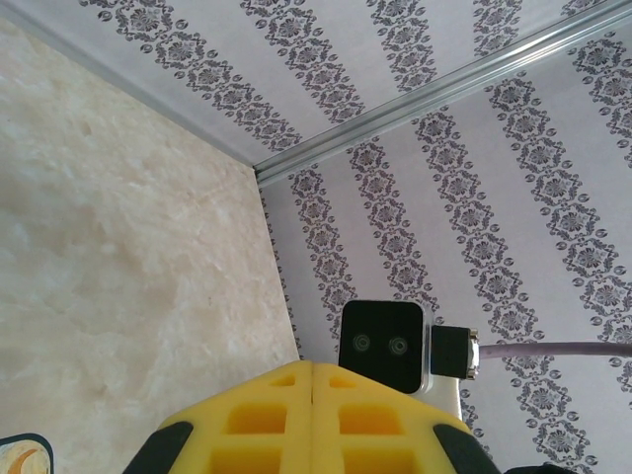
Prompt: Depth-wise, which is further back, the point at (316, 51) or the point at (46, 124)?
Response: I think the point at (316, 51).

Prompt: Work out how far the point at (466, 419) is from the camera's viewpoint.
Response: It's roughly 61.2 centimeters from the lens.

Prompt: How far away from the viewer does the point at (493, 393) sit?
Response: Its depth is about 60.4 centimeters.

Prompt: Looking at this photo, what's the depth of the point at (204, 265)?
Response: It's 50.5 centimeters away.

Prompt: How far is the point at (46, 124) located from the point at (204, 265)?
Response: I get 23.1 centimeters.

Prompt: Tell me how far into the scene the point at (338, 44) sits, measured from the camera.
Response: Somewhere near 56.1 centimeters.

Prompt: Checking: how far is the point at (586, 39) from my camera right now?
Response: 63.3 centimeters.

